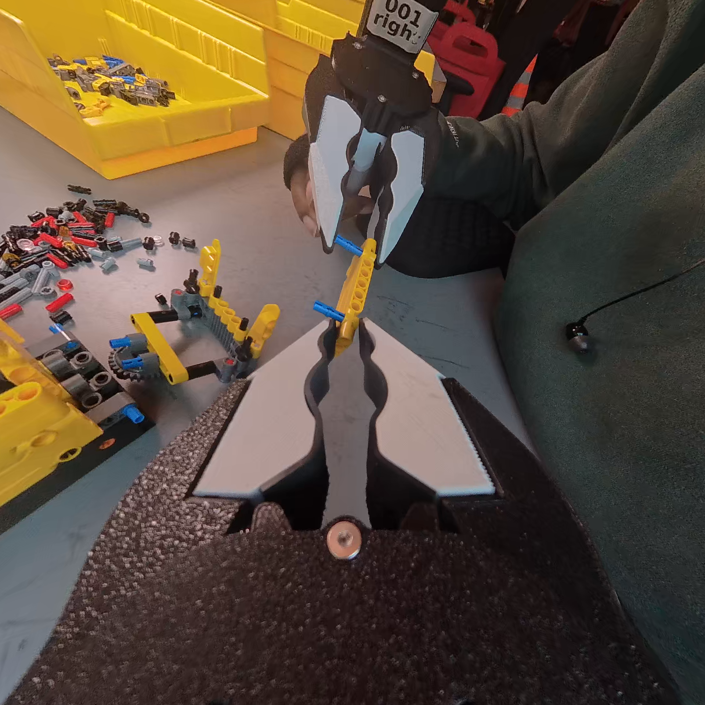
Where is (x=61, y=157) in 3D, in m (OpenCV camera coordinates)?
(-0.274, -0.184, 0.279)

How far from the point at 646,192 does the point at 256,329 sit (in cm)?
24.9

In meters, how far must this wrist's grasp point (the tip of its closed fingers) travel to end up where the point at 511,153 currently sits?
0.31

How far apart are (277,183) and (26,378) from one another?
30.5 cm

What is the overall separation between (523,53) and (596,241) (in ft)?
3.80

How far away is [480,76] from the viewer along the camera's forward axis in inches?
35.72

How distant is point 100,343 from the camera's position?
0.18 metres

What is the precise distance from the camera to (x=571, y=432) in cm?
18.7

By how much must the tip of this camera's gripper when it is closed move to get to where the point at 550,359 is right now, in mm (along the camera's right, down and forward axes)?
(140, 19, 57)

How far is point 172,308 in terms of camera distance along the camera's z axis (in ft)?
0.62

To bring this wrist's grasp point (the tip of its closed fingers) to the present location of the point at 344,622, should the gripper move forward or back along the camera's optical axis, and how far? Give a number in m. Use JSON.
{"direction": "back", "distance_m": 0.110}

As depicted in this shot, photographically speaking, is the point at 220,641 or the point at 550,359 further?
the point at 550,359

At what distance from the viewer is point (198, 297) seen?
0.20 metres

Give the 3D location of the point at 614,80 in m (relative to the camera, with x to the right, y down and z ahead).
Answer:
(0.212, -0.220, 0.239)

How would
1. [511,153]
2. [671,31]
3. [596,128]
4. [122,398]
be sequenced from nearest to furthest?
[122,398]
[671,31]
[596,128]
[511,153]

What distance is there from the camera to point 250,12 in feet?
1.44

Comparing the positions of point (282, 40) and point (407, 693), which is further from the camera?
point (282, 40)

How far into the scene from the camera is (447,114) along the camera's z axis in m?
0.94

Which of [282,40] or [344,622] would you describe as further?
[282,40]

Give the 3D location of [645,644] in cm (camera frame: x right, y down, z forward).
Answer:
(15.1, 15.1, 15.3)

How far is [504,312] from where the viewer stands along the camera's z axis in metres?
0.26

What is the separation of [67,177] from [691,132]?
0.46m

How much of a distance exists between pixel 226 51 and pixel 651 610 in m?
0.58

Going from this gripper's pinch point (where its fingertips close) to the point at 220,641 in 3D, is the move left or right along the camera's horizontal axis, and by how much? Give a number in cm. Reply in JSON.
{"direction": "left", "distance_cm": 1.8}

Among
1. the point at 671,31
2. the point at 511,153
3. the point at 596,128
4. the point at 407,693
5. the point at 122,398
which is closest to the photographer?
the point at 407,693

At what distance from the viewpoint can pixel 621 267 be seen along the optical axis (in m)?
0.18

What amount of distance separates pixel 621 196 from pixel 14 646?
1.230 ft
